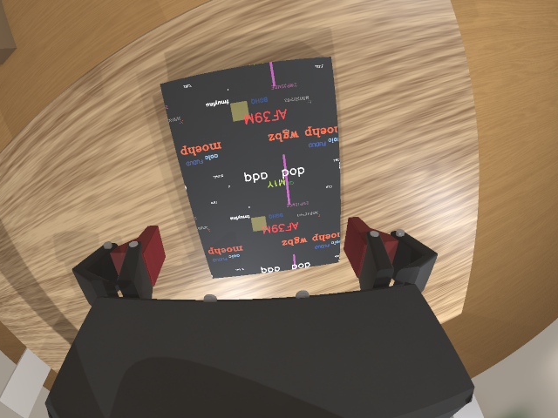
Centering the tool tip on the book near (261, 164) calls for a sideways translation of 8 millimetres right.
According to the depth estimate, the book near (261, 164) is 231 millimetres from the camera.
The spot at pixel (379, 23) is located 216 millimetres from the end effector's fingertips.
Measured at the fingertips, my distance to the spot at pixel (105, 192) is 197 millimetres.
